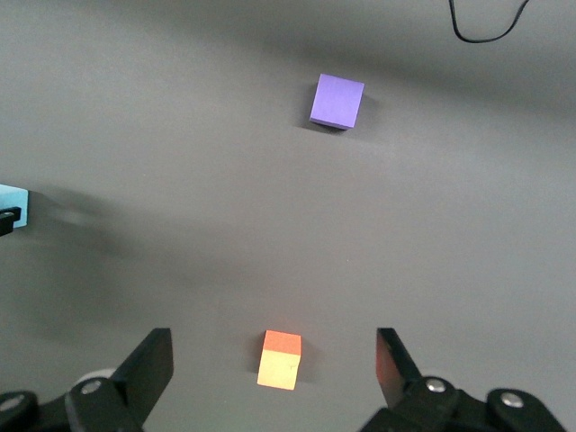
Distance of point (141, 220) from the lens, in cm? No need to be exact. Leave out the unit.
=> 57
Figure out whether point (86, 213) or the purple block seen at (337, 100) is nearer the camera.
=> purple block seen at (337, 100)
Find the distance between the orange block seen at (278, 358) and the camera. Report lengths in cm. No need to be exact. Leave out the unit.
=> 55
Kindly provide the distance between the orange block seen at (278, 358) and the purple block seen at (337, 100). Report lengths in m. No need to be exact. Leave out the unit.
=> 0.40
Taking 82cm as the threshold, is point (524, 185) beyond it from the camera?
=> no
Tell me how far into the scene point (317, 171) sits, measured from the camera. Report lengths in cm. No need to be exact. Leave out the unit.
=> 55
